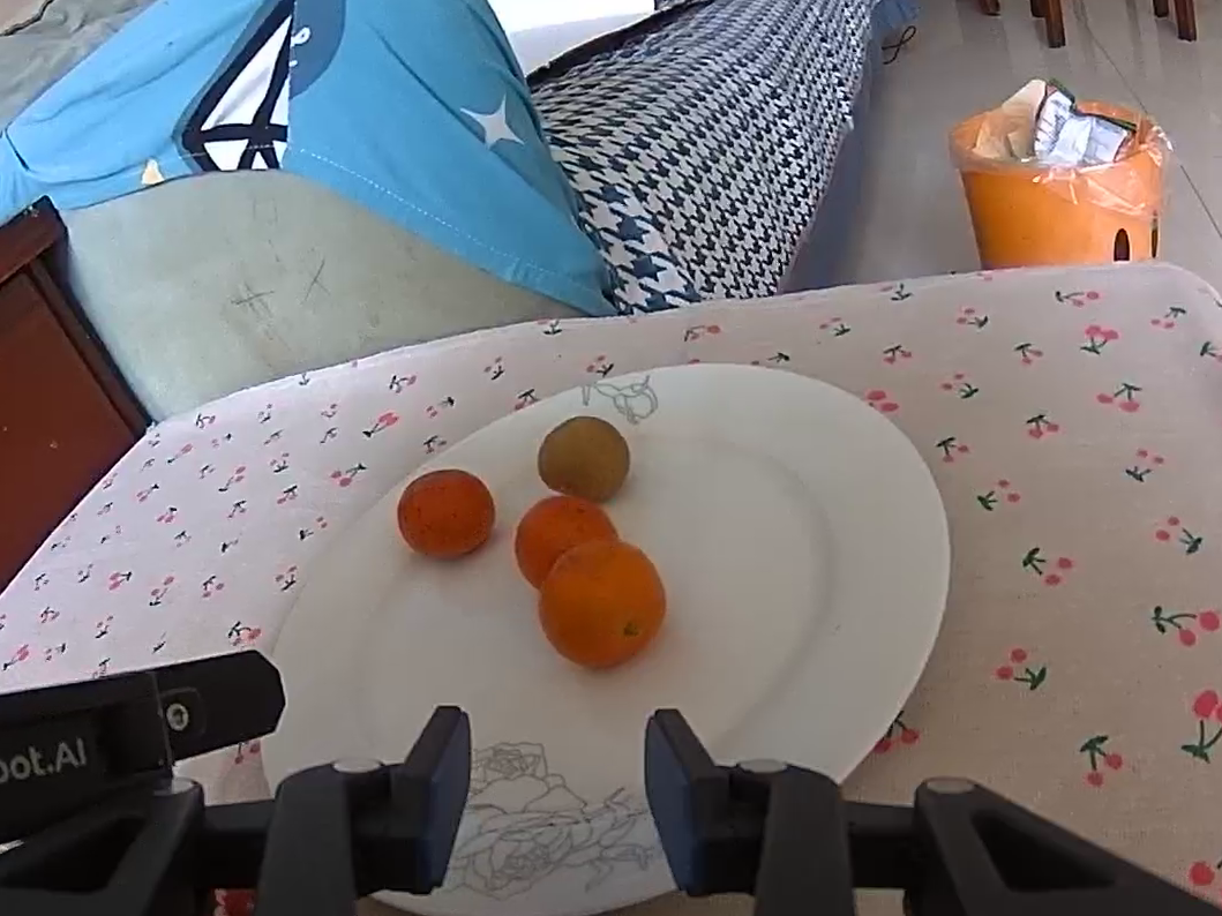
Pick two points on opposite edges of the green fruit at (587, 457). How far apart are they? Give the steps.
True span ≈ 2.9 cm
Edge pixels: (541, 446), (627, 467)
Span in the image = √((627 - 541)² + (467 - 446)²) = 89 px
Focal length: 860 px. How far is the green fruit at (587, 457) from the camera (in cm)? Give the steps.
Distance from the camera = focal length · true span / span in the image = 860 · 2.9 / 89 = 28.0 cm
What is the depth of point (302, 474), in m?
0.39
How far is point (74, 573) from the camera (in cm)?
40.5
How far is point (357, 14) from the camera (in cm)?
30.9
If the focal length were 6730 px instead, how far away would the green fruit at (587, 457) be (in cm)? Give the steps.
Distance from the camera = focal length · true span / span in the image = 6730 · 2.9 / 89 = 219.3 cm
